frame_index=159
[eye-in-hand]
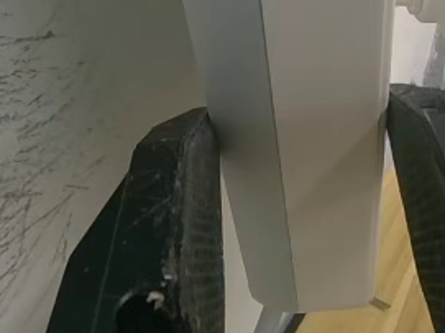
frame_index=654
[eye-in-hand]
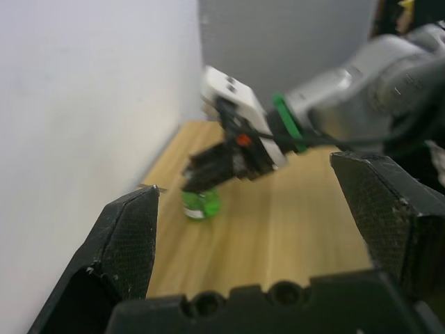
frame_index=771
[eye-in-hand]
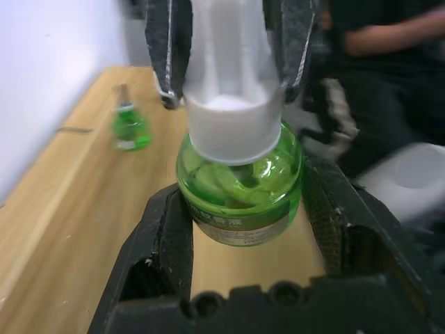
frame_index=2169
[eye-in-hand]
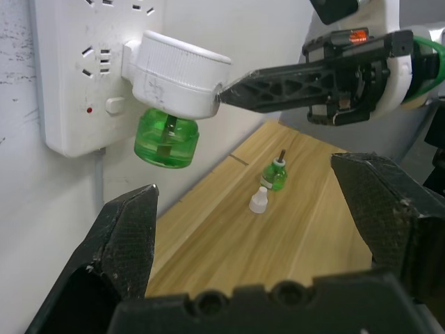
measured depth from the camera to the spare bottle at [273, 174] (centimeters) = 44
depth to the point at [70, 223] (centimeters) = 24
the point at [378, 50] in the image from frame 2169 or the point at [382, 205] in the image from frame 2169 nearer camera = point at [382, 205] in the image from frame 2169
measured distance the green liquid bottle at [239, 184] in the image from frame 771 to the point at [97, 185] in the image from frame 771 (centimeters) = 23
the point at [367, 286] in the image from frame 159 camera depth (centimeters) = 13
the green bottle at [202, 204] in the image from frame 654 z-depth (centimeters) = 31
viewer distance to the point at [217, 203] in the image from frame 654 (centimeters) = 33
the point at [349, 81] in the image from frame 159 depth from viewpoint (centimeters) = 9
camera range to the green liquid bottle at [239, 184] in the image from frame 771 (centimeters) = 8
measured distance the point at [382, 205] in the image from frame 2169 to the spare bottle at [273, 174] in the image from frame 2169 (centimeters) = 37
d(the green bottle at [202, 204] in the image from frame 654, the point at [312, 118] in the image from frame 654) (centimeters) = 15
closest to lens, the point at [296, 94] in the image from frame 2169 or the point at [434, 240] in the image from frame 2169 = point at [434, 240] in the image from frame 2169
